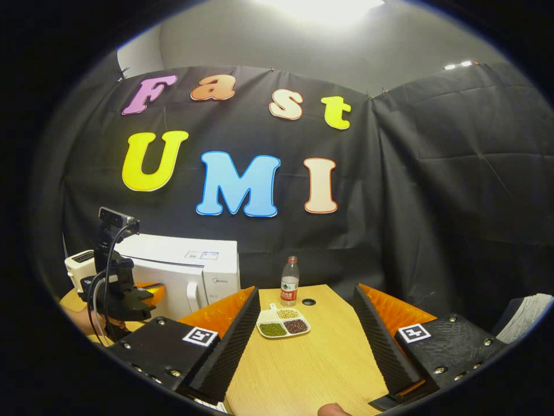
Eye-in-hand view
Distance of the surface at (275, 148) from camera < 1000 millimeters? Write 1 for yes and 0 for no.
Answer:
1
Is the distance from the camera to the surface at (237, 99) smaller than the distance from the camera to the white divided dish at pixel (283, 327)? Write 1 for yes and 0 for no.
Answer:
0
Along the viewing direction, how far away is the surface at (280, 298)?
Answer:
Looking through the camera, the surface at (280, 298) is about 653 millimeters away.
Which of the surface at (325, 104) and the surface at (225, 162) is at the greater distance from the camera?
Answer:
Of the surface at (325, 104) and the surface at (225, 162), the camera is farther from the surface at (325, 104).
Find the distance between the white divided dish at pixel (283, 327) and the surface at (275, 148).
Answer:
The Euclidean distance from the white divided dish at pixel (283, 327) to the surface at (275, 148) measures 807 millimeters.
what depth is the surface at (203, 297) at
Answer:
The surface at (203, 297) lies at roughly 376 millimeters from the camera.
